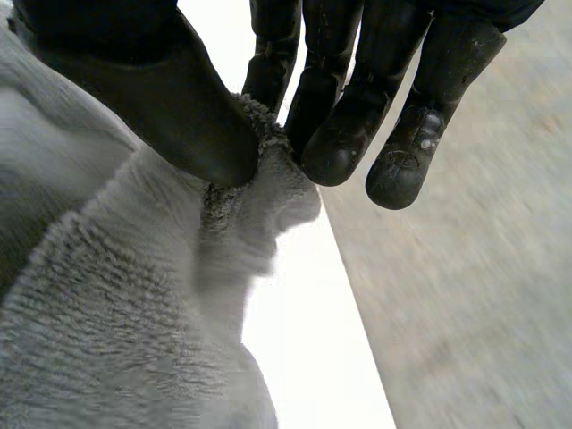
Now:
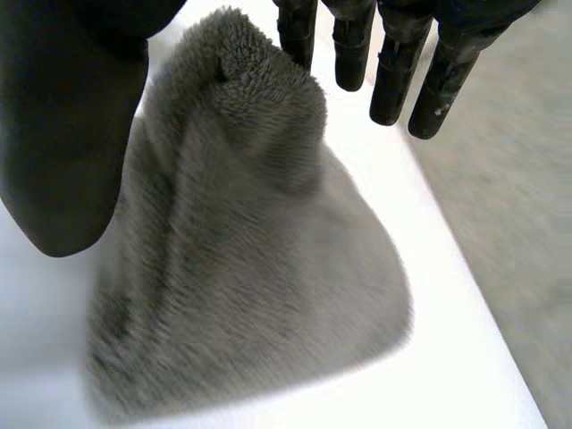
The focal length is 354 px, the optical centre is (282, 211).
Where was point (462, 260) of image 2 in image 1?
[354, 307]
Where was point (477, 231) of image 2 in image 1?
[372, 277]
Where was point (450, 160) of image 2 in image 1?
[354, 198]
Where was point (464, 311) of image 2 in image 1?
[347, 372]
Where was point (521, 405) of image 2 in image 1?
out of view
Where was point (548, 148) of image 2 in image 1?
[444, 200]
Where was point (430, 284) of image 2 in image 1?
[312, 343]
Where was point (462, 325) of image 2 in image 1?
[343, 391]
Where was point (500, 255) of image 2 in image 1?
[392, 305]
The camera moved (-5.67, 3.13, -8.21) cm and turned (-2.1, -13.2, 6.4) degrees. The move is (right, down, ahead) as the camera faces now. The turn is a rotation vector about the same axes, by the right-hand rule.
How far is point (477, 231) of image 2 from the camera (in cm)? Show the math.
Match in image 1: (372, 277)
Lens distortion: small
Without the rotation = (372, 277) rotated by (2.1, 13.2, -6.4) degrees = (472, 253)
Disparity in y = 253 - 231 = 22 px
Pixels from centre = 253 - 211 = 42 px
Depth = (focal length * move down - pixels from centre * move ahead) / disparity = (354 * 3.13 - 42 * (-8.21)) / 22 = (1108.02 - (-344.82)) / 22 = 1452.84 / 22 = 66.0 cm
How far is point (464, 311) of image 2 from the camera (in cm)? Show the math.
Match in image 1: (347, 372)
Lens distortion: small
Without the rotation = (347, 372) rotated by (2.1, 13.2, -6.4) degrees = (453, 355)
Disparity in y = 355 - 311 = 44 px
Pixels from centre = 355 - 211 = 144 px
Depth = (focal length * move down - pixels from centre * move ahead) / disparity = (354 * 3.13 - 144 * (-8.21)) / 44 = (1108.02 - (-1182.24)) / 44 = 2290.26 / 44 = 52.1 cm
